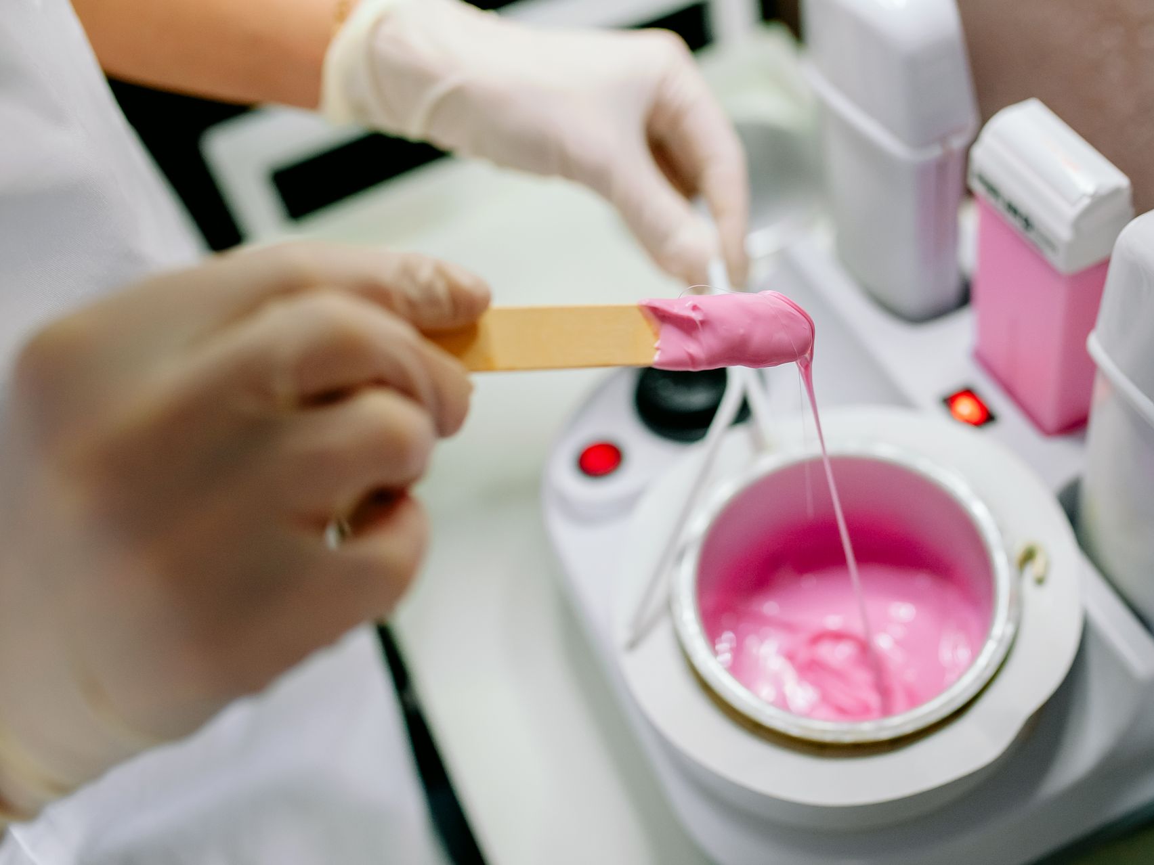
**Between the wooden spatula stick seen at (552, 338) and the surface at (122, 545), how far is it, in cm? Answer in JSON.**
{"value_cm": 11.2}

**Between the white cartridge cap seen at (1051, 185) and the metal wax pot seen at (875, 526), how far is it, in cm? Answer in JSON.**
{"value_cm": 12.9}

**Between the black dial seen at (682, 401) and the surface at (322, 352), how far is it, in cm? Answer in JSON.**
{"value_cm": 22.2}

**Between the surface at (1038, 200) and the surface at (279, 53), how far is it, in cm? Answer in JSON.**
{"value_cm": 25.0}

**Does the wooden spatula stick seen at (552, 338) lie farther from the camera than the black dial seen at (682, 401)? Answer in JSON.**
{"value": false}

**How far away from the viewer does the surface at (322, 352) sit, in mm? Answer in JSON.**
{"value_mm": 339}

